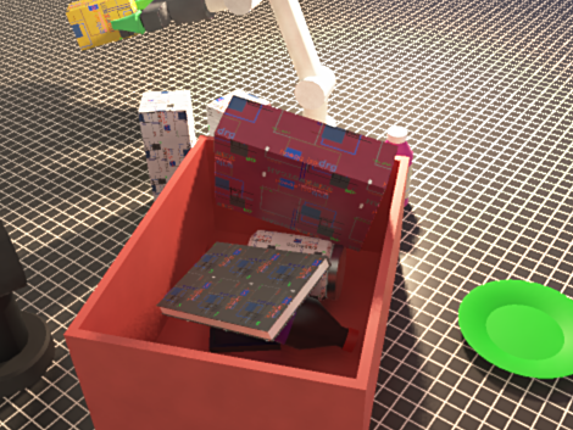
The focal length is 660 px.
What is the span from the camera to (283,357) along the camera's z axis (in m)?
0.832

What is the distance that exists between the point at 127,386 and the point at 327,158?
0.331m

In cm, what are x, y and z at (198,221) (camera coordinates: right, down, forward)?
(-12.9, 0.9, 95.9)

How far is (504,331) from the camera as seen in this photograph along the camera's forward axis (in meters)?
0.857

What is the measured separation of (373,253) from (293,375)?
1.379 feet

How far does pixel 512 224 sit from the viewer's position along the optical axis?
1.044 meters

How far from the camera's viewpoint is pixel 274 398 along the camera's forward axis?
24.56 inches

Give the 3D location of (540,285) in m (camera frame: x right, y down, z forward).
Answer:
(0.352, 0.098, 0.908)

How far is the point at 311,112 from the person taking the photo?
4.000 feet

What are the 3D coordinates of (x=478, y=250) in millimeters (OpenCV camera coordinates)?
(291, 54, 996)

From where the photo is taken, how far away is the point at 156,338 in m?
0.858

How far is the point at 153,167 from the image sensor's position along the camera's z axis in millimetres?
1017

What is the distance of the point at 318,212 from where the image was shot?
83.4cm

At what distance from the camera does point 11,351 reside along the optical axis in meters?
0.793
